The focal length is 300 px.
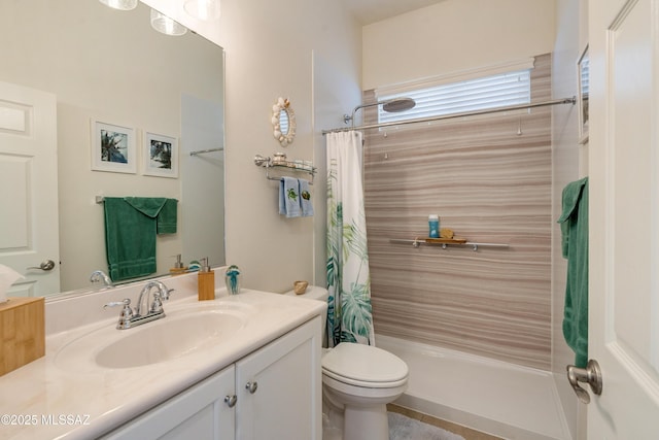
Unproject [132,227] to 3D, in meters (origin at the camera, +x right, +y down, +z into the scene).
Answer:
(-0.76, 0.03, 1.14)

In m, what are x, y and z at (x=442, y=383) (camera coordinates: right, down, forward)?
(0.81, 1.17, 2.13)

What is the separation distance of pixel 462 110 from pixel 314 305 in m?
2.16

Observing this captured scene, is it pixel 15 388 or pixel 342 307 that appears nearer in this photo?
pixel 15 388

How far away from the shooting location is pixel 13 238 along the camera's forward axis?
0.84 metres

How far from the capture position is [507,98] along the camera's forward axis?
2367 millimetres

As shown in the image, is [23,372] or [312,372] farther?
[312,372]

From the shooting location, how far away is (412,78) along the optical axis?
2652mm

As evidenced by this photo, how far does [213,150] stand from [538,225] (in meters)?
2.28

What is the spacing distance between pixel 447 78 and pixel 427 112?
0.30 metres

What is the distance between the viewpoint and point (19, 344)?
0.71 m

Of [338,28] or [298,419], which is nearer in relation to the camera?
[298,419]

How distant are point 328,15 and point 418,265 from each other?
216 cm

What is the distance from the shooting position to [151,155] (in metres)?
1.21

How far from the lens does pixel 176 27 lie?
1.29 m

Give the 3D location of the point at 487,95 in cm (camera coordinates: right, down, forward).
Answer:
(129, -102, 243)

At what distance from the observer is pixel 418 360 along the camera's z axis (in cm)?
250

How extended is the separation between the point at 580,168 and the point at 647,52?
1176 millimetres

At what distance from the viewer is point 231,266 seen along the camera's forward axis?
1462mm

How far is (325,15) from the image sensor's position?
2266mm

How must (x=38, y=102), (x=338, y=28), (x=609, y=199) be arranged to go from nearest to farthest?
(x=609, y=199) < (x=38, y=102) < (x=338, y=28)

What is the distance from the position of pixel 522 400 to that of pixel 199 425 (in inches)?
82.2

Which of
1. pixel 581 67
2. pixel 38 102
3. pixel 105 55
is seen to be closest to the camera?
pixel 38 102
